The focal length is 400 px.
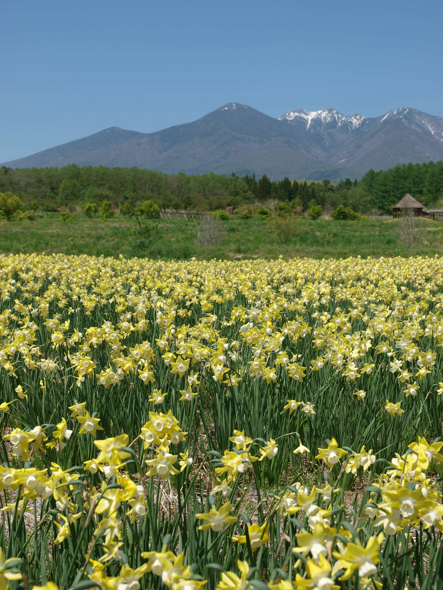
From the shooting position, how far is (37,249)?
2008 cm

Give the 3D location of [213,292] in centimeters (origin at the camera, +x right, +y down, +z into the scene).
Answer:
(-12, -5, 652)

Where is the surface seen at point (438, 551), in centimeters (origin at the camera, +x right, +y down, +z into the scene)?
(78, 93, 145)

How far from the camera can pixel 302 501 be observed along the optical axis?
3.98 feet

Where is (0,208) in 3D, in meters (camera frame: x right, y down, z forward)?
(-22.10, -8.70, 40.09)

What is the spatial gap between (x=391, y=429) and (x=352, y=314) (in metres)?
1.94

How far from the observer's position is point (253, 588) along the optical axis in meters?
0.92

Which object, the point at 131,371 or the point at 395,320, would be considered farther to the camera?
the point at 395,320

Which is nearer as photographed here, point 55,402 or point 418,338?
point 55,402

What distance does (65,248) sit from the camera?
20297 mm

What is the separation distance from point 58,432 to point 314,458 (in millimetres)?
1836

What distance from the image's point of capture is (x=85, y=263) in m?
9.95

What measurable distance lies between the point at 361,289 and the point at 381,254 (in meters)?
12.9

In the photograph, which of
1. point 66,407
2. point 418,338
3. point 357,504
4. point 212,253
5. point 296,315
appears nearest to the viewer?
point 357,504

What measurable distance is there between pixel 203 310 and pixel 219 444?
2.40 m

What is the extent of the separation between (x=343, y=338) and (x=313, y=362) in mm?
346

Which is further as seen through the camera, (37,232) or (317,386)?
(37,232)

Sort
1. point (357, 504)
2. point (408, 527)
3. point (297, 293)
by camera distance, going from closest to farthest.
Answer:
point (408, 527), point (357, 504), point (297, 293)

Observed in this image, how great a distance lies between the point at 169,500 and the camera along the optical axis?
2.27 meters

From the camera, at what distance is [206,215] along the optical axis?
50.4m

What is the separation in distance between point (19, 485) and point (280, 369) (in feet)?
7.78

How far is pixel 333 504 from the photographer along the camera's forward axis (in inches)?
82.7

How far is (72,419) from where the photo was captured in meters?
3.07
